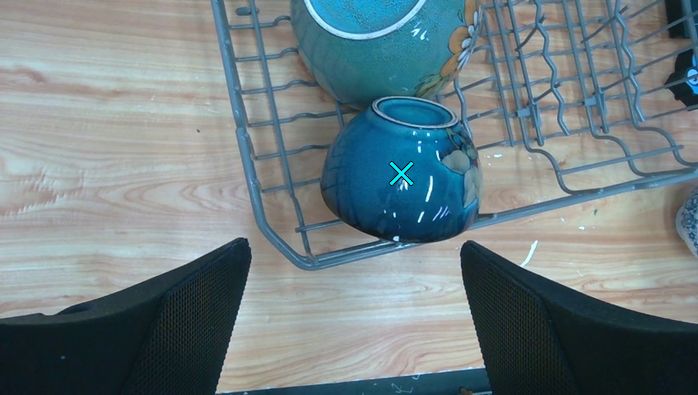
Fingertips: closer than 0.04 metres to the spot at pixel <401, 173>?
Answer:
no
